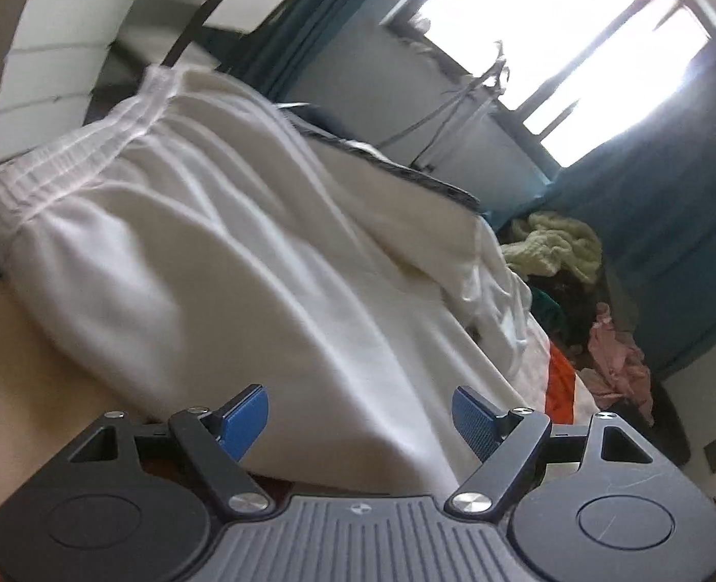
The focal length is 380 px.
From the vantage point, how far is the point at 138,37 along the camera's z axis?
40.64 inches

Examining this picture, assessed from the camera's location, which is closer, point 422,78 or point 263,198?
point 263,198

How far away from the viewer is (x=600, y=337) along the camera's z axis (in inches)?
49.92

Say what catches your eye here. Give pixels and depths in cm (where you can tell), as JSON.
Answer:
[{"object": "gathered waistband", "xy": [72, 159], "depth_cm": 19.9}, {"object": "bright window", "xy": [563, 45]}, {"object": "white trousers", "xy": [236, 261], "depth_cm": 22.3}]

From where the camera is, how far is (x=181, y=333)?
0.202m

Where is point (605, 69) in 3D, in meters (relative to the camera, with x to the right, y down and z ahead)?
(1.212, -1.100, 1.361)

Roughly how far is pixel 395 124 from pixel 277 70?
636mm

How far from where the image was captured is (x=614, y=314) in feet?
4.465

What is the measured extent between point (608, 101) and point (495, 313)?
1730 millimetres

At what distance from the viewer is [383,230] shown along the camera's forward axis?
421 millimetres

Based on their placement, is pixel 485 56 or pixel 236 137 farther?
pixel 485 56

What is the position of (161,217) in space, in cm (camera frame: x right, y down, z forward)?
(-12.4, -4.7, 21.7)

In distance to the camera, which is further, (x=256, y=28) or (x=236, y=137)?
(x=256, y=28)

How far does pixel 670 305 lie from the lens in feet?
4.944

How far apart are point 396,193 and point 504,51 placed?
128.6 cm

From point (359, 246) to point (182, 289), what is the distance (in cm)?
20.5

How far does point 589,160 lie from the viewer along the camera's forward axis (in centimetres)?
139.5

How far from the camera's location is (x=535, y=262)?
1.317 meters
